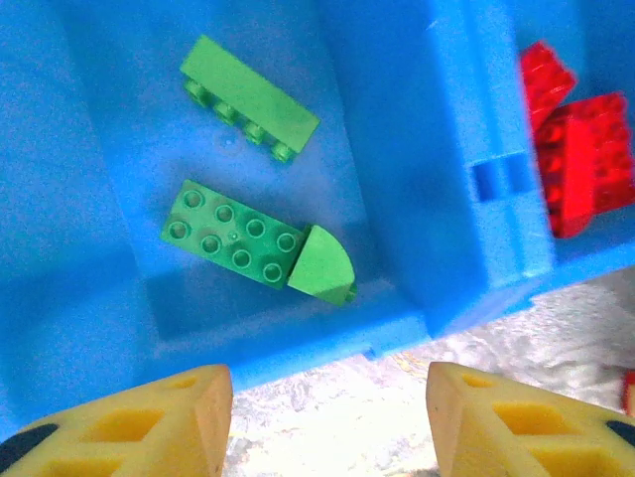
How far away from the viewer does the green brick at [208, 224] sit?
I'd say 0.19m.
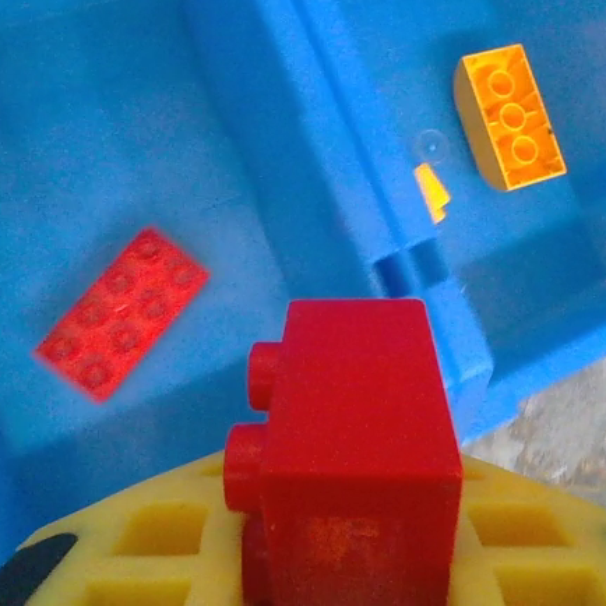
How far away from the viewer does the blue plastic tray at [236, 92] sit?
I'd say 0.21m.
